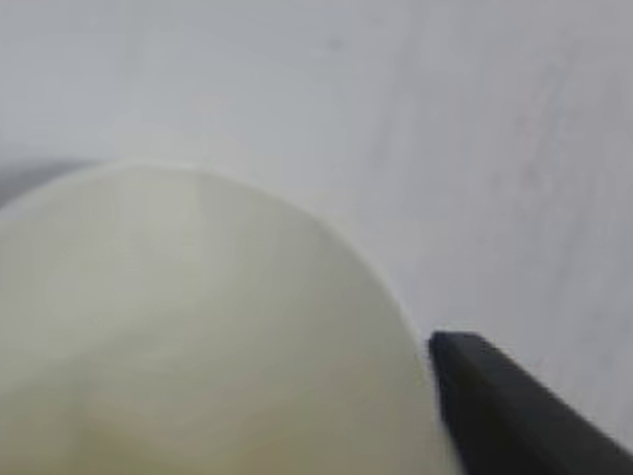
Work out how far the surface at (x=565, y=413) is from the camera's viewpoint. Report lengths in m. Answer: 0.105
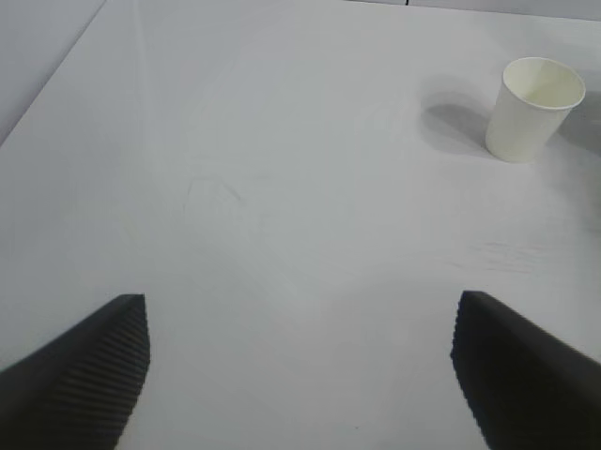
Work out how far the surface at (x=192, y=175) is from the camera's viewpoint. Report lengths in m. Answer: 0.490
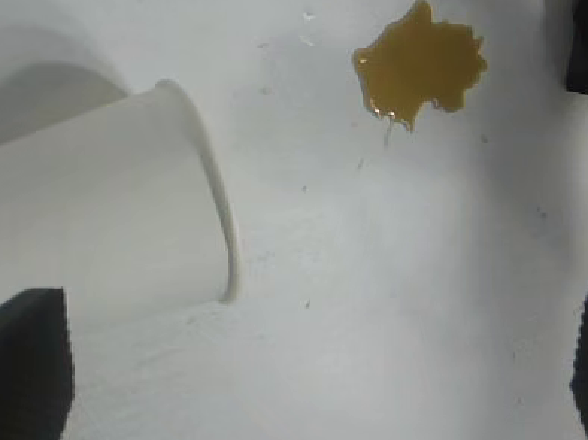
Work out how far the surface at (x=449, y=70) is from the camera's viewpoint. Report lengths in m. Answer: 0.333
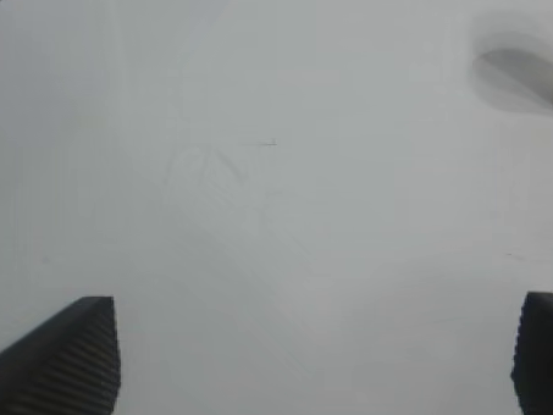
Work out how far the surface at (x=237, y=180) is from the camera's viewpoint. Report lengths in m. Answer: 0.471
